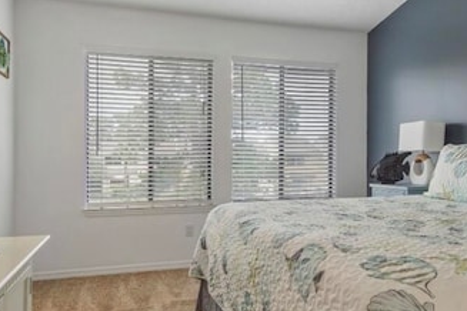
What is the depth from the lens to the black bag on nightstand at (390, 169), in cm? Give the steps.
Edges: (371, 169), (408, 169)
Physical span parallel to the image plane ≈ 32.6 cm
Span in the image = 408 - 371 = 37 px
Focal length ≈ 410 px
Distance = focal length × physical span / span in the image = 410 × 32.6 / 37 = 361.2 cm
